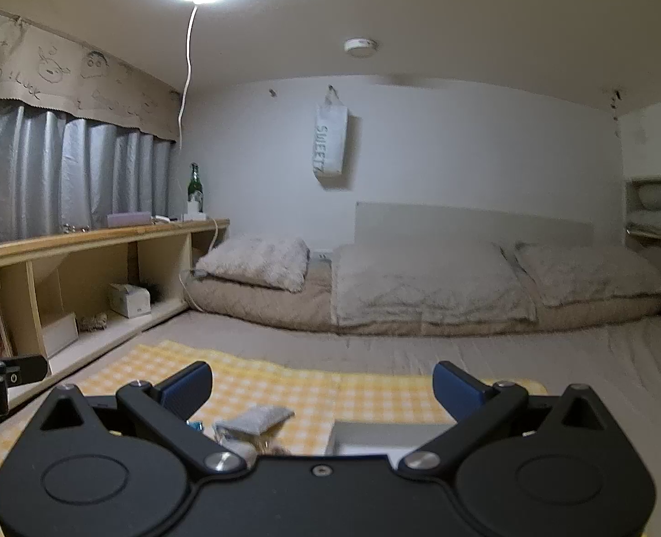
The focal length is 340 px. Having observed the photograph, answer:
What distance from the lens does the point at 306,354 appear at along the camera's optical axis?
2.959 feet

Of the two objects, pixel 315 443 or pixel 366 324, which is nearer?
pixel 315 443

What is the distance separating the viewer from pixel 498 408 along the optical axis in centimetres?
7.2

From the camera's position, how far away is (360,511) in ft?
0.141

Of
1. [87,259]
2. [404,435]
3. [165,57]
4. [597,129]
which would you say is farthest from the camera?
[597,129]

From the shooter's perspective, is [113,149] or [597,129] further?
[597,129]

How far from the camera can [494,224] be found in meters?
1.345

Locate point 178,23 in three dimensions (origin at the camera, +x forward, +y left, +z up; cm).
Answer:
(80.9, 48.4, 79.9)

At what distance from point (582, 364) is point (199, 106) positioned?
182.5 centimetres

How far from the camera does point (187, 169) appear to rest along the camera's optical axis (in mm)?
1476

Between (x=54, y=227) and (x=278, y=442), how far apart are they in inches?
36.83

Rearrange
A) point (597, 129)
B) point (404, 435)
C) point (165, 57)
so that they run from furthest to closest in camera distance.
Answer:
point (597, 129) → point (165, 57) → point (404, 435)

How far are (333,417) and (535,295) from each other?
864 millimetres

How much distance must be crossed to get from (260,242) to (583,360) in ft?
3.793

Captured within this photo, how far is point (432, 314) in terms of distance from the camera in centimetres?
104.6

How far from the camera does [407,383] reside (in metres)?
0.732

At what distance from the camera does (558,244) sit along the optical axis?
1313 mm

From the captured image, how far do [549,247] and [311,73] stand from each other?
4.144 feet

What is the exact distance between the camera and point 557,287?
40.66 inches

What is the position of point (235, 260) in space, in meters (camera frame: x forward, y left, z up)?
(1.155, 0.331, 0.030)

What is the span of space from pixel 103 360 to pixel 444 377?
2.773 ft

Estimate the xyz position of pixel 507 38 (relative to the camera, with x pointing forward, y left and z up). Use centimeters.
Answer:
(83.9, -59.5, 78.0)

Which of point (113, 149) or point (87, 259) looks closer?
point (87, 259)
